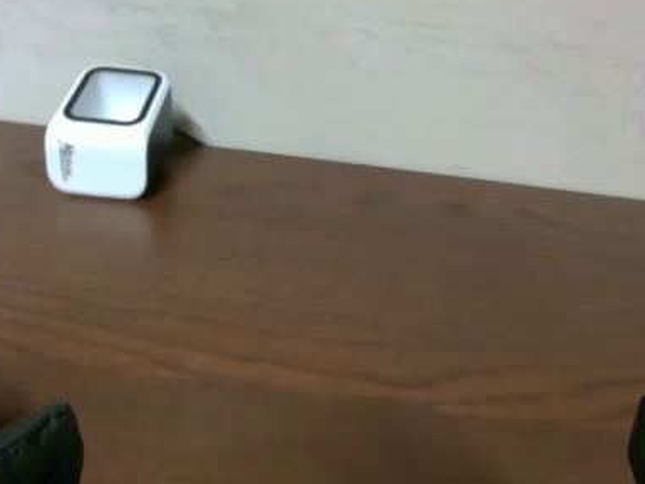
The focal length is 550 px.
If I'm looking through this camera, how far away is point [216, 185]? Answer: It's roughly 53.3 centimeters from the lens.
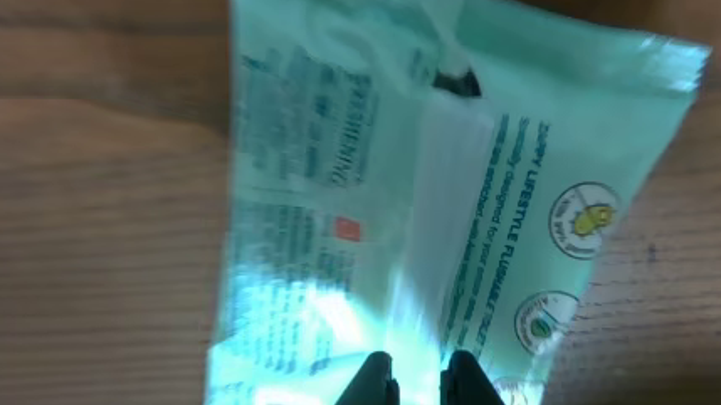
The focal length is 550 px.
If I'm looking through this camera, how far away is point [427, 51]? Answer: It's roughly 9.2 centimeters from the lens.
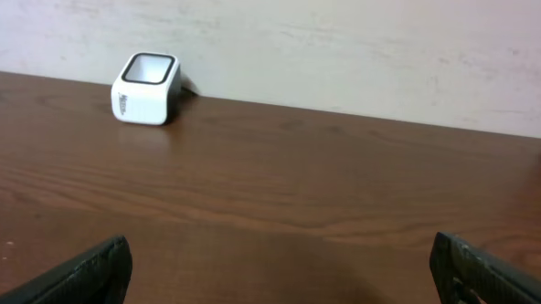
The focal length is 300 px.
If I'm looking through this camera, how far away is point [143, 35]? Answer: It's roughly 55.1 centimeters from the lens.
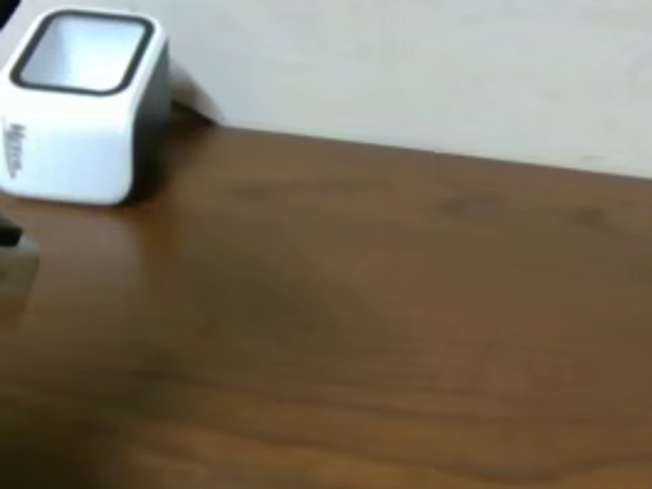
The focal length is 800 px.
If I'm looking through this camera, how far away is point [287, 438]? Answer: It's roughly 33.8 centimeters from the lens.
